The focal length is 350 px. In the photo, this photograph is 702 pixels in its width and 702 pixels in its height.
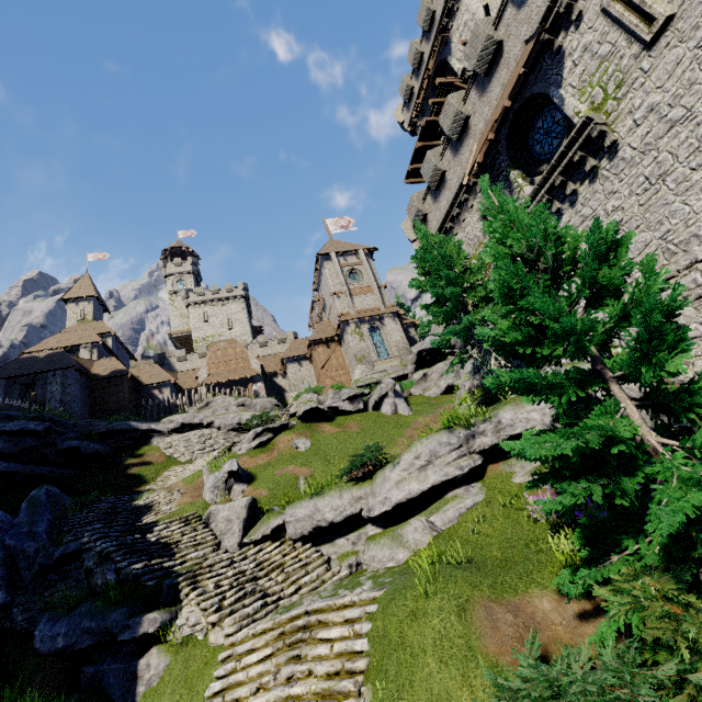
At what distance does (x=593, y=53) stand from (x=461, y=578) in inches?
653

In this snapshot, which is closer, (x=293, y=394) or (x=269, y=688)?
(x=269, y=688)

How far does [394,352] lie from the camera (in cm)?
3538

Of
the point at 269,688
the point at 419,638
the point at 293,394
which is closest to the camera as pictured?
the point at 419,638

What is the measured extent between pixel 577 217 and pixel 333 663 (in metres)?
15.9

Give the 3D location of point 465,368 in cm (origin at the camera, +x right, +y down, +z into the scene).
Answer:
(755, 112, 2312)

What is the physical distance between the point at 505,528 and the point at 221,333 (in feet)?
198

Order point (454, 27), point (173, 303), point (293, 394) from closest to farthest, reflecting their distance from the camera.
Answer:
point (454, 27) → point (293, 394) → point (173, 303)

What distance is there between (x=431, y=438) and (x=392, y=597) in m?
5.01

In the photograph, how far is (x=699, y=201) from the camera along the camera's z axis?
1008cm

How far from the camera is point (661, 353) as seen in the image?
14.8 ft

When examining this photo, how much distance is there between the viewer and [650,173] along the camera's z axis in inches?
436

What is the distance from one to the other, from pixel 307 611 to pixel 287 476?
30.5ft

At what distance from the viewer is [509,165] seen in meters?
16.1

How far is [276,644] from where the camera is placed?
297 inches

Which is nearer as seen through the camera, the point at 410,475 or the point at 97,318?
the point at 410,475

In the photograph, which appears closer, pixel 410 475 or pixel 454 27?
pixel 410 475

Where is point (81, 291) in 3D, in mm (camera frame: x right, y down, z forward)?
(-35291, -7834, 46000)

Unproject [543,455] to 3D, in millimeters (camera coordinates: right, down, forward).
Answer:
(2646, 1440, 4824)

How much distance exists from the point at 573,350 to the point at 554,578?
3.64 m

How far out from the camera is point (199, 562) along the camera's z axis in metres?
12.1

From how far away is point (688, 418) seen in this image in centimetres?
501

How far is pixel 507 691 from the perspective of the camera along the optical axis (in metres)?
4.13
